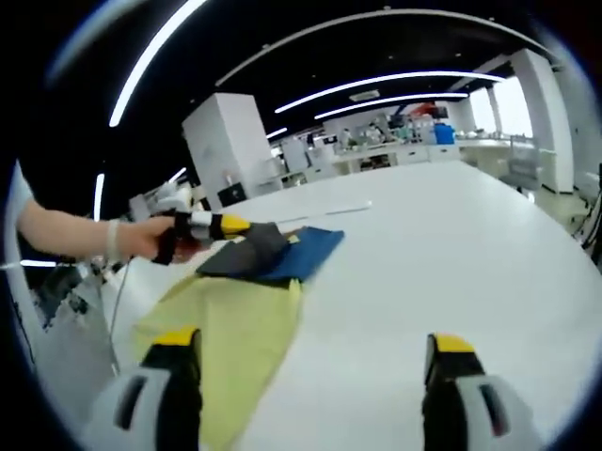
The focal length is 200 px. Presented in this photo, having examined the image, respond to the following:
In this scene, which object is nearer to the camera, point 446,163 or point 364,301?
point 364,301

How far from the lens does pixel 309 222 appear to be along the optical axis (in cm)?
51.3

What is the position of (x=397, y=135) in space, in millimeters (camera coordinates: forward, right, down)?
(4732, 2512, -3012)

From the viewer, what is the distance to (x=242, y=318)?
0.229 m

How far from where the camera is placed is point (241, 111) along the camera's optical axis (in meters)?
2.622

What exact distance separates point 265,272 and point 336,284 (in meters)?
0.125

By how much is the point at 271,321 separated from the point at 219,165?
3136mm

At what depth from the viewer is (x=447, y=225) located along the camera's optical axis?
29.0 centimetres

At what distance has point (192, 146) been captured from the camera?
8.955 feet

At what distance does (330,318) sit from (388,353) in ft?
0.266

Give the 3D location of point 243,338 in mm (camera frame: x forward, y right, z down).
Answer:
(198, -77, 114)

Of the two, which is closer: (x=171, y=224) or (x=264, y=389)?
(x=264, y=389)

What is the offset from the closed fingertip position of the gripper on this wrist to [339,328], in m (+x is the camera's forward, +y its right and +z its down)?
(0.057, 0.018, 0.035)

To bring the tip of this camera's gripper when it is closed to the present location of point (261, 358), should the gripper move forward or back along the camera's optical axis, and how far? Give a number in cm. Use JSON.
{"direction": "forward", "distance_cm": 4.0}

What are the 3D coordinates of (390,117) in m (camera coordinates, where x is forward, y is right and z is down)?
(4.799, 2.441, -3.710)

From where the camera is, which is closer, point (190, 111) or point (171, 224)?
point (171, 224)

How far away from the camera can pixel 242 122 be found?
2.652 m

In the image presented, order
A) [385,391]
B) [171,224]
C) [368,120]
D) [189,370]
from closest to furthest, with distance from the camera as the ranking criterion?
[189,370]
[385,391]
[171,224]
[368,120]

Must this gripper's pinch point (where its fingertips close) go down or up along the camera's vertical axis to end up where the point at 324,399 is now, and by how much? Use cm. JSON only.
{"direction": "down", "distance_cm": 6.9}

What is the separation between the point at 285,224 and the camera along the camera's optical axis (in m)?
0.554

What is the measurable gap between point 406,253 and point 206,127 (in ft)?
11.133

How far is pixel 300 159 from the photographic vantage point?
7.860ft

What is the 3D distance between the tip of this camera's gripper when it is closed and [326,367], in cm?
5.6

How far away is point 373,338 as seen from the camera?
0.159m

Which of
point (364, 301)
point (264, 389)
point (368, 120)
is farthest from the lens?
point (368, 120)

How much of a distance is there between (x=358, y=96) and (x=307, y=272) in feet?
19.724

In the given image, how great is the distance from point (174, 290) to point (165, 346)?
1.267 ft
